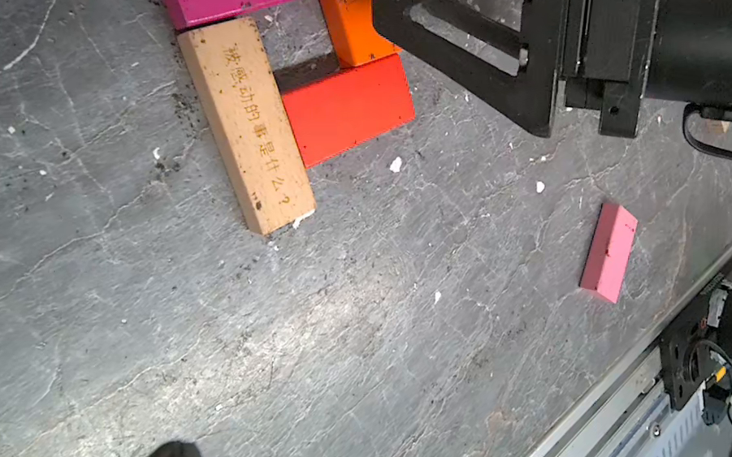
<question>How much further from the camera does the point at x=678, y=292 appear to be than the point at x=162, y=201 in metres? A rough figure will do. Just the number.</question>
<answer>0.23</answer>
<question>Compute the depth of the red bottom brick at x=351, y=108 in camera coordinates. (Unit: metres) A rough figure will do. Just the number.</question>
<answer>0.23</answer>
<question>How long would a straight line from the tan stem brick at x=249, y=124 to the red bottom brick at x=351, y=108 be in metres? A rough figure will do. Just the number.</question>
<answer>0.04</answer>
